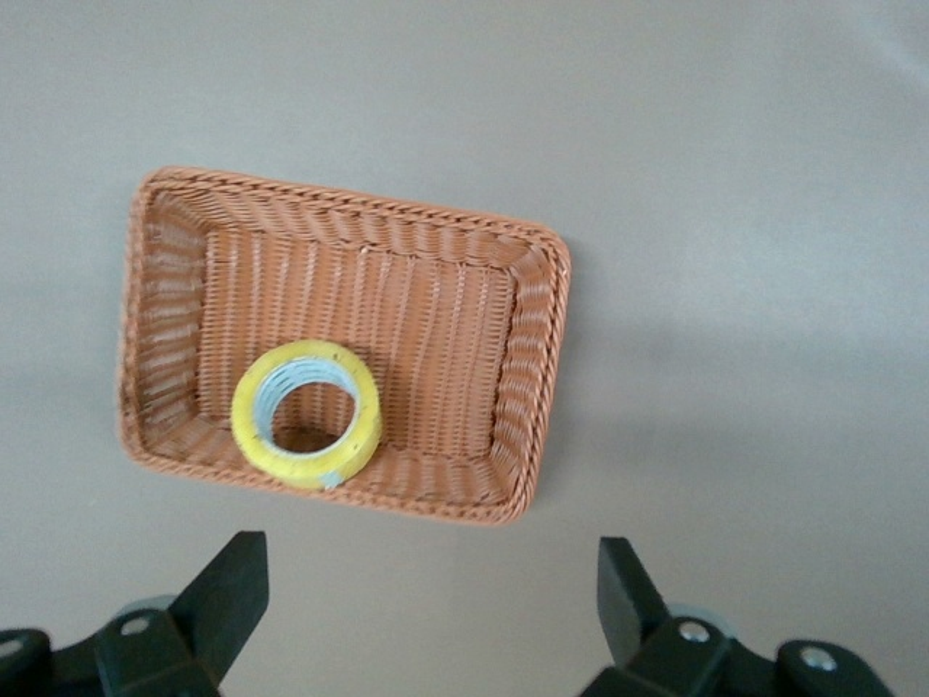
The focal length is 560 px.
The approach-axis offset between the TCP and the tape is thirty-five centimetres.
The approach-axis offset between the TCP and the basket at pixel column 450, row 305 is thirty-four centimetres.
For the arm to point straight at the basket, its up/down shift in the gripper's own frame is eight centimetres up.
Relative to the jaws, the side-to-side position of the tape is fourteen centimetres left.
